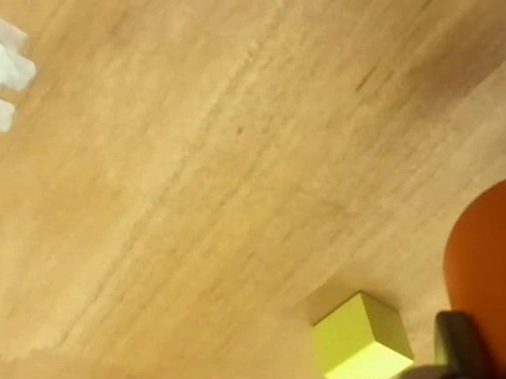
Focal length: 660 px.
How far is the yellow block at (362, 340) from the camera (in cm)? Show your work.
Actual size ≈ 4.4 cm
Opposite edges: (317, 358), (403, 325)
Size in pixels = sqrt((403 - 317)^2 + (358 - 325)^2) = 92 px
Depth = focal length * actual size / size in pixels = 660 * 4.4 / 92 = 31.6 cm
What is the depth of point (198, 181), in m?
0.250
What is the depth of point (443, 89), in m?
0.232
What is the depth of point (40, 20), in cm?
19.7
